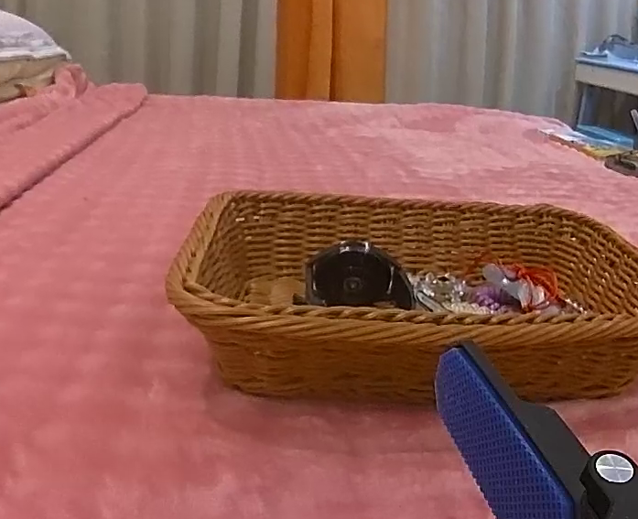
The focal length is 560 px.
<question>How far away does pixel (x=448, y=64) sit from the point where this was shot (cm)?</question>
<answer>207.2 centimetres</answer>
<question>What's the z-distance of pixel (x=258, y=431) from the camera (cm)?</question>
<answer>25.4 centimetres</answer>
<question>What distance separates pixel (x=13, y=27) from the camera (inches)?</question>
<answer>42.0 inches</answer>
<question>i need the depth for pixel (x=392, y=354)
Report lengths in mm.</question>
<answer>256 millimetres</answer>
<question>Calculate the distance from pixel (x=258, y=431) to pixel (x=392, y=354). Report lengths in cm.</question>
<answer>7.1 centimetres</answer>
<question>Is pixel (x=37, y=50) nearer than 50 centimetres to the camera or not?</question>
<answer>nope</answer>
